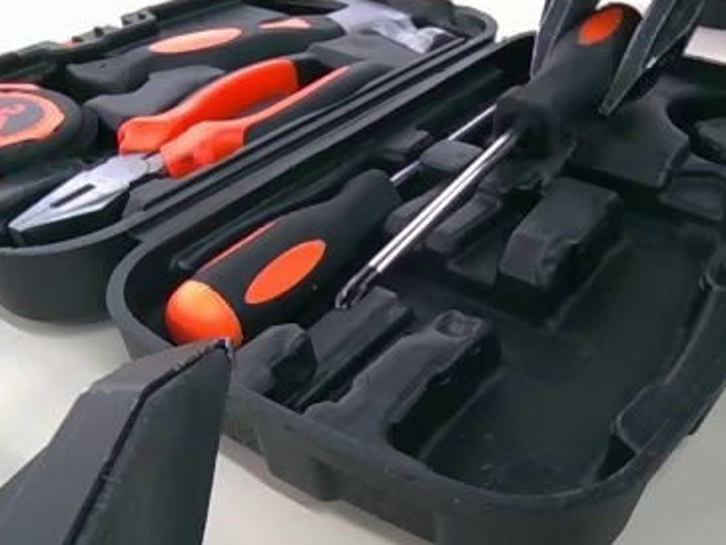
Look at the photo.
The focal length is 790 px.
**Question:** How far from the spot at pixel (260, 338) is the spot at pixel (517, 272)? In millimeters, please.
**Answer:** 73 millimetres

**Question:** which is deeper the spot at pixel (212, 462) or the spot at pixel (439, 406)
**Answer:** The spot at pixel (439, 406)

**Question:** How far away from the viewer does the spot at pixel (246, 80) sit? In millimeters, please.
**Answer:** 308 millimetres

